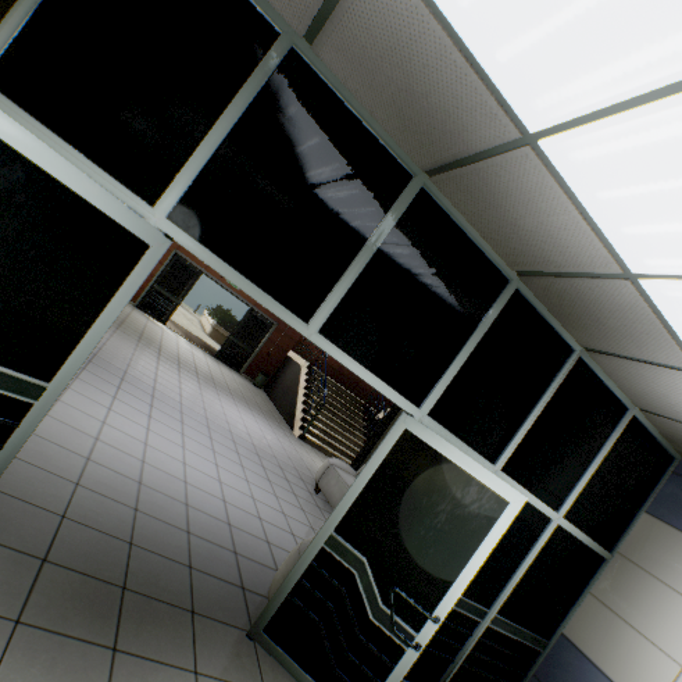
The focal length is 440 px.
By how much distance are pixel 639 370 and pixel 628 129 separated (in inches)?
89.6

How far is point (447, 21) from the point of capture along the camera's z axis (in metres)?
1.87

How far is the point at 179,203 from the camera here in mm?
2517

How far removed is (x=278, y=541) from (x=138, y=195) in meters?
3.94

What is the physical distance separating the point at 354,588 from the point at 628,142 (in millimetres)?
2986

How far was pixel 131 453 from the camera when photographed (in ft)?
15.1

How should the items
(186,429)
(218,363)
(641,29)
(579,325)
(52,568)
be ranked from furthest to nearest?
1. (218,363)
2. (186,429)
3. (579,325)
4. (52,568)
5. (641,29)

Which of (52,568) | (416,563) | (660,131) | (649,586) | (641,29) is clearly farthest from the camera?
(649,586)

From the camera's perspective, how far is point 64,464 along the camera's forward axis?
3.65 m

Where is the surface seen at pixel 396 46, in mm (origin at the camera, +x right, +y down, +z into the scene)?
(258, -1343, 2153)

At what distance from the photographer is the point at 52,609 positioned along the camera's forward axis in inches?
90.7

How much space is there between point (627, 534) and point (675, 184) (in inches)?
157

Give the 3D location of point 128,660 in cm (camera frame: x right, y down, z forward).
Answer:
(-115, 173, 229)

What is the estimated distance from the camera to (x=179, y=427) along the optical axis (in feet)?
21.0

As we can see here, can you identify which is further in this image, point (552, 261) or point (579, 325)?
point (579, 325)

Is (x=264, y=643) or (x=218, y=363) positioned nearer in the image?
(x=264, y=643)

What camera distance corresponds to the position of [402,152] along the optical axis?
288 centimetres

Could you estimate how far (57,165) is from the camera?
2090 mm

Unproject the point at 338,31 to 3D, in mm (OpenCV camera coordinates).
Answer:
(-12, -1520, 2327)

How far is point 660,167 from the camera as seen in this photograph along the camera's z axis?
69.5 inches

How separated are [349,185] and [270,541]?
381 cm

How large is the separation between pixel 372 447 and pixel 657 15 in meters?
7.99

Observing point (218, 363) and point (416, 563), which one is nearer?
point (416, 563)
